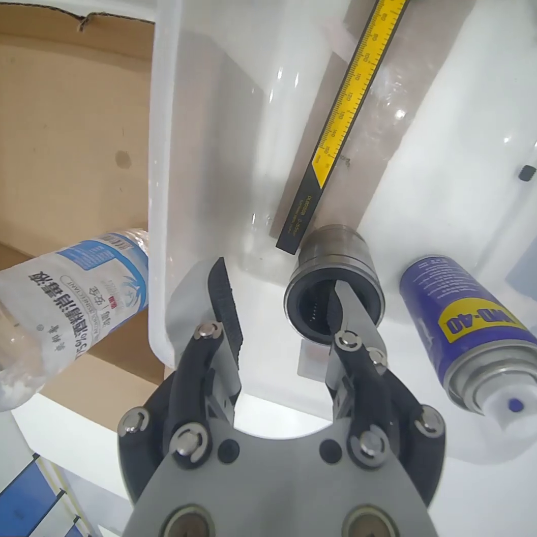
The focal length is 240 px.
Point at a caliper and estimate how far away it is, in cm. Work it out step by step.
Position in the image: (353, 91)
Edges: (328, 117), (351, 128)
Span in the image = √((351 - 328)² + (128 - 117)²) = 25 px
True span ≈ 1.5 cm
Depth = focal length · true span / span in the image = 240 · 1.5 / 25 = 14.4 cm
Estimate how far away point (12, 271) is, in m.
0.112
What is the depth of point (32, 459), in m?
2.798
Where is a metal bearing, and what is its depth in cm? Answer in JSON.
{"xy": [334, 249], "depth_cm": 13.5}
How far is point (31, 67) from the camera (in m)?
0.165
